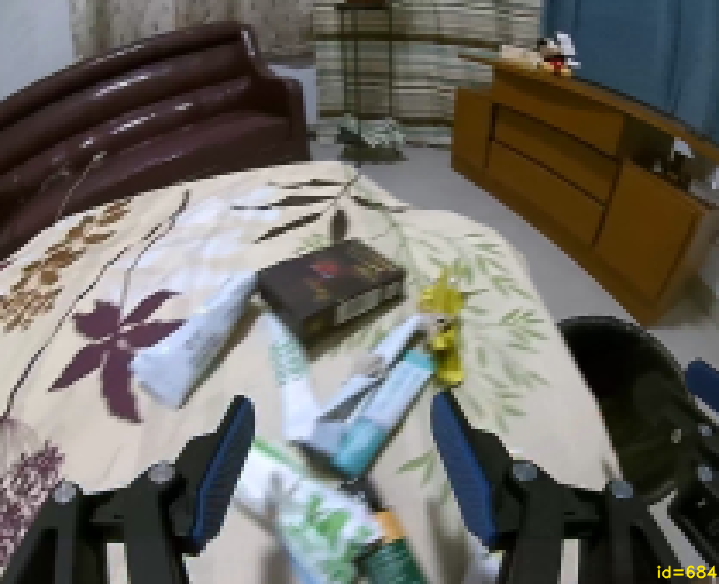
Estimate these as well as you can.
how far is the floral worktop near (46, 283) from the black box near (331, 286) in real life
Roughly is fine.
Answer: 34 centimetres
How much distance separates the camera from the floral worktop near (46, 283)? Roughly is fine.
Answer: 28 centimetres
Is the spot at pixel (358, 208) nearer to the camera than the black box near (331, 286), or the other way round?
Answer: The black box near (331, 286)
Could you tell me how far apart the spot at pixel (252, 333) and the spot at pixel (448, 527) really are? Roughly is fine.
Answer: 17 centimetres
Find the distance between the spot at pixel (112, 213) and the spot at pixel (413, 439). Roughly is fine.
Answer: 51 centimetres
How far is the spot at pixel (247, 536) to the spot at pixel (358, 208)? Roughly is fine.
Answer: 33 centimetres
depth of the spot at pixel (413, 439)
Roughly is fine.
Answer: 18 centimetres
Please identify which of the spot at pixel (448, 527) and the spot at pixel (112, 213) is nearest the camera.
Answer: The spot at pixel (448, 527)
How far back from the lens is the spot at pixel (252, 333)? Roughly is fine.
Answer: 23 centimetres
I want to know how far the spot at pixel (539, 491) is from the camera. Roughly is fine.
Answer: 6 centimetres
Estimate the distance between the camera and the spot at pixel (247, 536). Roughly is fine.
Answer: 13 centimetres
